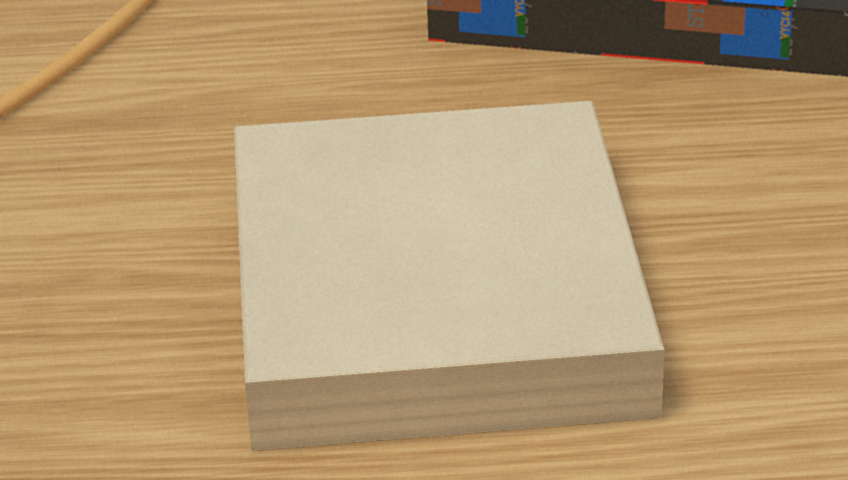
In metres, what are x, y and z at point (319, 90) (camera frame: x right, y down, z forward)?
(-0.030, -0.043, 0.663)

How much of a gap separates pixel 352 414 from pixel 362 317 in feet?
0.079

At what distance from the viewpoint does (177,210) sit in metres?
0.614

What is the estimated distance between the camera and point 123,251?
1.967ft

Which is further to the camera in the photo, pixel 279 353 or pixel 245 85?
pixel 245 85

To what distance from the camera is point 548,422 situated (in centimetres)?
53.4

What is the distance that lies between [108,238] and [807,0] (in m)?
0.210

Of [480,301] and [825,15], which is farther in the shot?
[825,15]

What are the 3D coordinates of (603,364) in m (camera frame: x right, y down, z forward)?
(0.041, 0.029, 0.526)

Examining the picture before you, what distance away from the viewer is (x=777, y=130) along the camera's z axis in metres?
0.638

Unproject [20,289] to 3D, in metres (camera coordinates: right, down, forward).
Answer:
(-0.103, 0.013, 0.587)

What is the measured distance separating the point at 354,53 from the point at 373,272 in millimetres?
143

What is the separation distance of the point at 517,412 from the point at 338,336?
0.148 ft

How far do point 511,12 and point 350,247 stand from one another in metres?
0.139

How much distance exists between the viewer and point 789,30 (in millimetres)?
656

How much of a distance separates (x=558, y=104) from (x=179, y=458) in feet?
0.493

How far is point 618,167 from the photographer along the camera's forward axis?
625mm

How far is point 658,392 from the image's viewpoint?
532 mm

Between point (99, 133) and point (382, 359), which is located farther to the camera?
point (99, 133)

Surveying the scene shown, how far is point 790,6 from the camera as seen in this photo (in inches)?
25.70

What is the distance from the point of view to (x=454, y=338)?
52.9 cm
